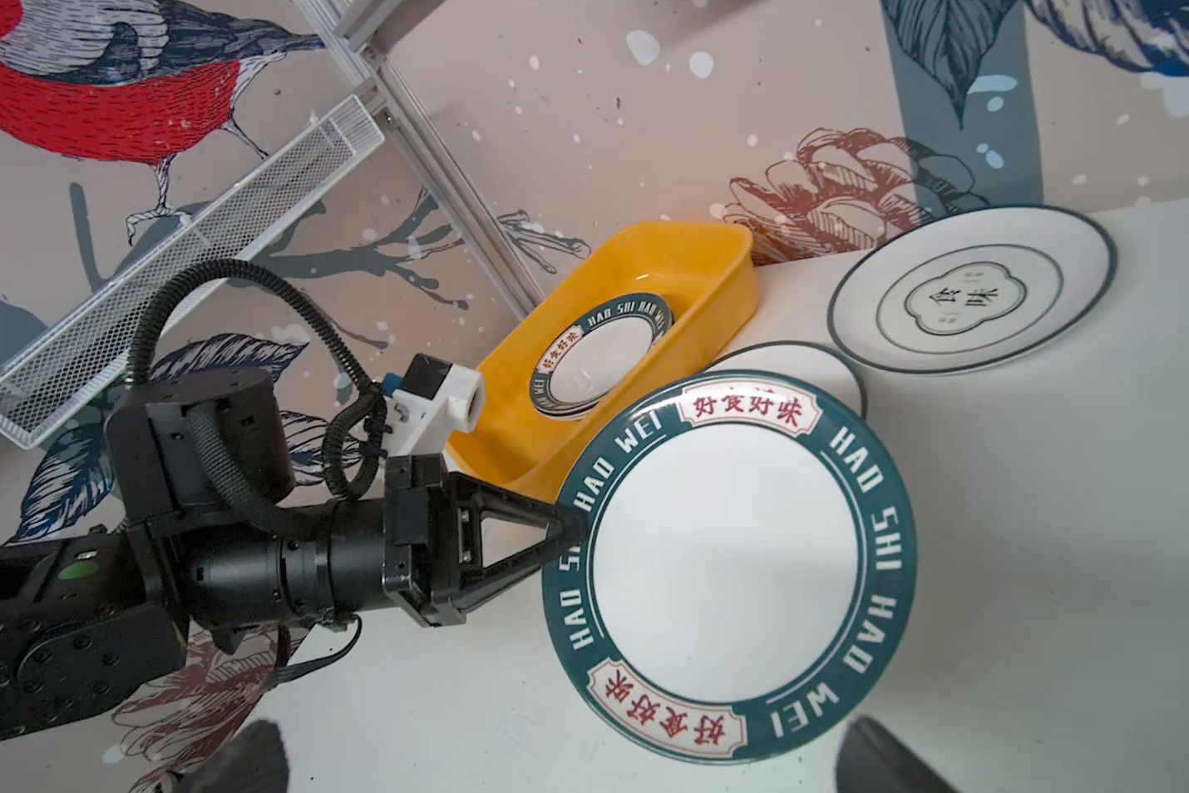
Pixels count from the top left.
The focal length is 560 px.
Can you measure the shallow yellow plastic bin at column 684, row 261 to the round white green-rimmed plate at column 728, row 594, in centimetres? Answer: Close to 46.3 cm.
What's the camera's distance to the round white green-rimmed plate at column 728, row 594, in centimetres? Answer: 26.7 cm.
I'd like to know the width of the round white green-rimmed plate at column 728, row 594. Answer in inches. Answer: Looks like 6.3 in.
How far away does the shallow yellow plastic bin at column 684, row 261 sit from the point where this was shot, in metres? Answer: I'd say 0.650 m.
